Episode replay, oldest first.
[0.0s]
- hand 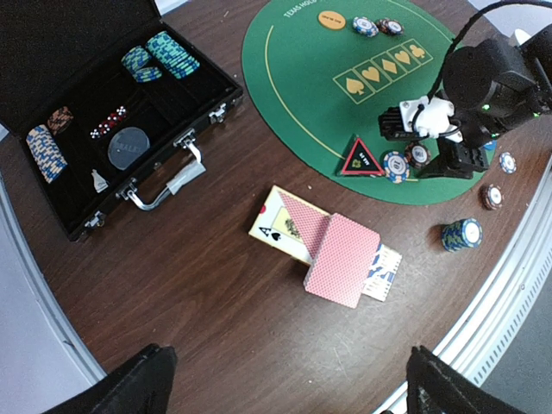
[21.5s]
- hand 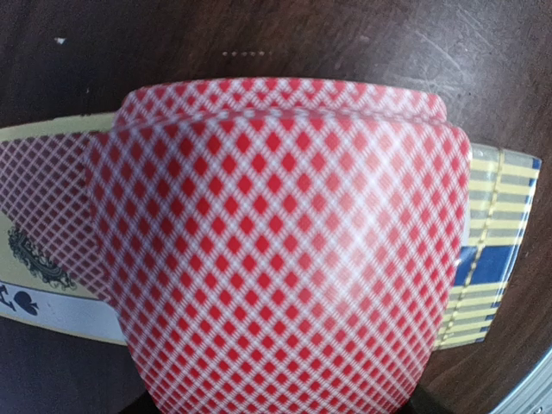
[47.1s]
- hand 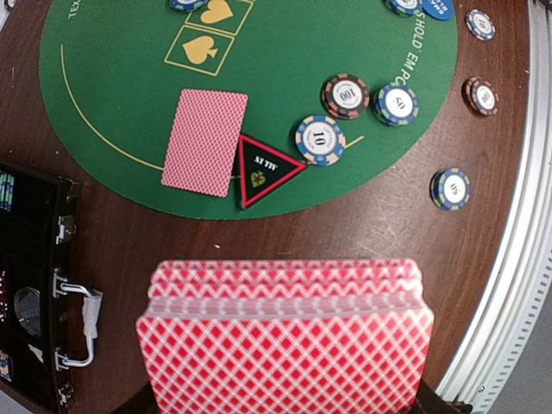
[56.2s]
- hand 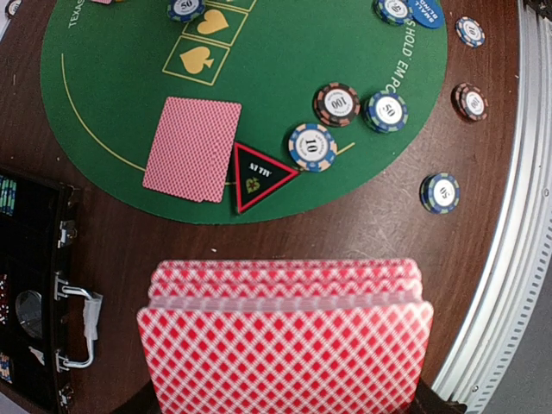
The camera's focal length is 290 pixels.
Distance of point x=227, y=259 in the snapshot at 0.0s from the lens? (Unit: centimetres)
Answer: 34.0
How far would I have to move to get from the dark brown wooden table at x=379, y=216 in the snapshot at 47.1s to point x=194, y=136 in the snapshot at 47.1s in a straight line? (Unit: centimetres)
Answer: 17.8
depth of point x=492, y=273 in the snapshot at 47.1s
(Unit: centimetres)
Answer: 26.6
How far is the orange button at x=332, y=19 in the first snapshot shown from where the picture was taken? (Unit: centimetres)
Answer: 43.1
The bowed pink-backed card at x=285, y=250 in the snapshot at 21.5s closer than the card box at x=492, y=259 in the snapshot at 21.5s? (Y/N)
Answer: Y
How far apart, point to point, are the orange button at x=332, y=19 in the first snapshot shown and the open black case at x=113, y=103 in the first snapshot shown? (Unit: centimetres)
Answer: 39.0
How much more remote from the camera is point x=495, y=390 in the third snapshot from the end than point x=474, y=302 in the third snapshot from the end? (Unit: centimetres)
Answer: 5.5
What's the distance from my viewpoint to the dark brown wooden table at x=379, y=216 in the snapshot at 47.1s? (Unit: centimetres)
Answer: 25.4
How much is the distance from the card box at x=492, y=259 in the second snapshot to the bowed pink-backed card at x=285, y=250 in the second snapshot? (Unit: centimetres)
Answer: 6.5
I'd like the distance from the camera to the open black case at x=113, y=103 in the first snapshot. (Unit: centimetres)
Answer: 34.2
